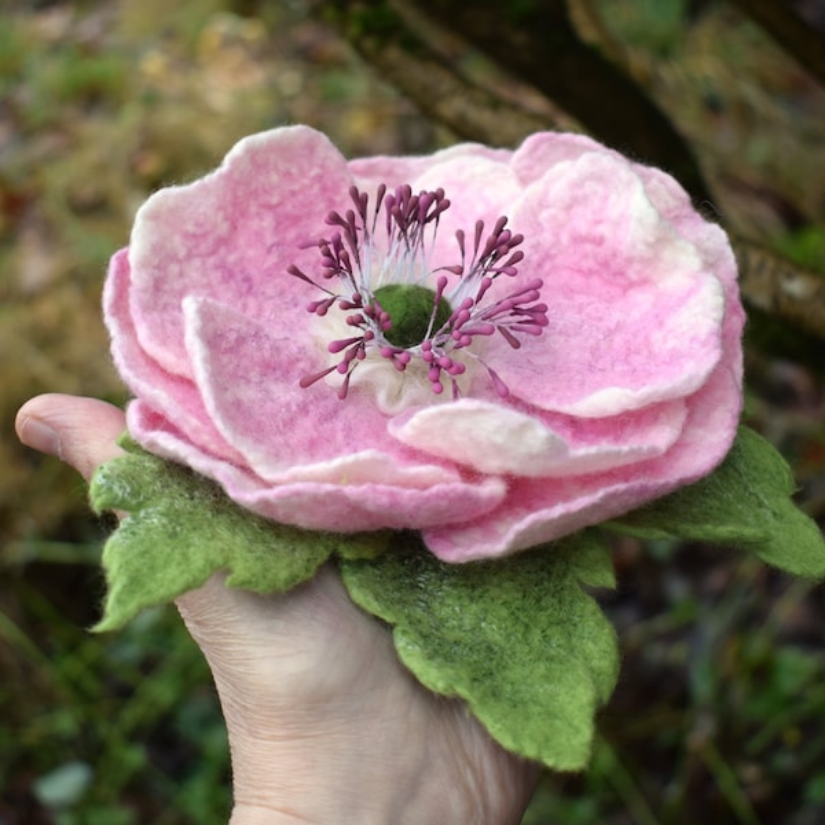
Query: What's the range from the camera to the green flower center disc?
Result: 38.3 cm.
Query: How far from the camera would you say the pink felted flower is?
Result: 37.8 cm.
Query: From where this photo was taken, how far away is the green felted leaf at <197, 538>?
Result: 34.9 cm.
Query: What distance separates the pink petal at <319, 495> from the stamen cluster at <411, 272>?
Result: 8.0 cm.
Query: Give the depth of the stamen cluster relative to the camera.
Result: 39.8 cm.
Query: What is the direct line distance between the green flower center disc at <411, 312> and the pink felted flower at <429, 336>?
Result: 0.9 cm.
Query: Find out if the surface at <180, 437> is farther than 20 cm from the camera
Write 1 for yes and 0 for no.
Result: 1
